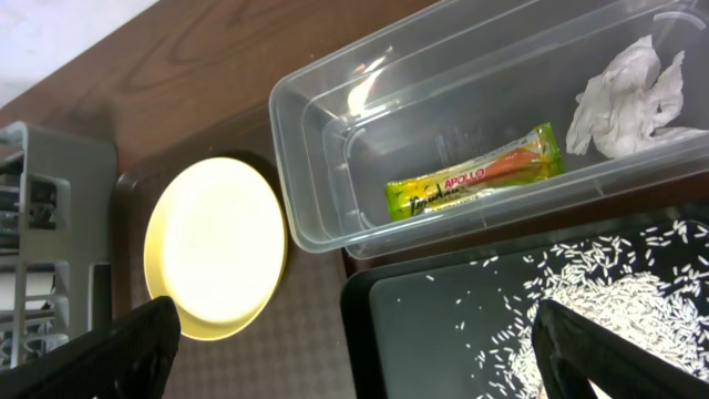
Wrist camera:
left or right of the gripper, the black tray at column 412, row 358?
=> right
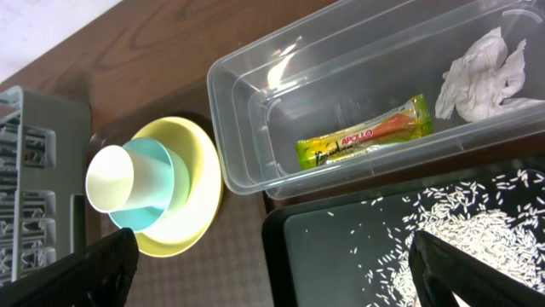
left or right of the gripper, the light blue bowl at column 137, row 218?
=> left
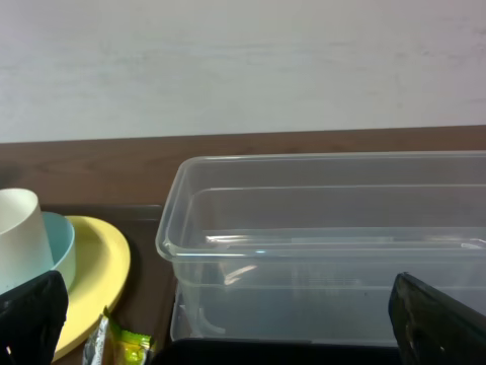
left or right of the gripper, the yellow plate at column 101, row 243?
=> left
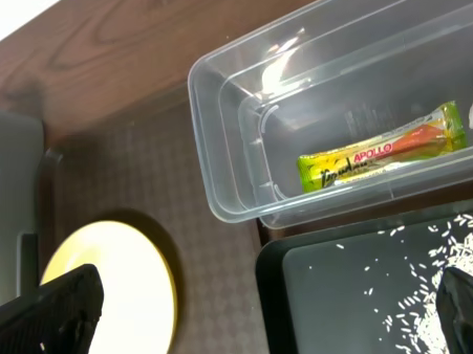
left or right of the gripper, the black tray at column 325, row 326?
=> right
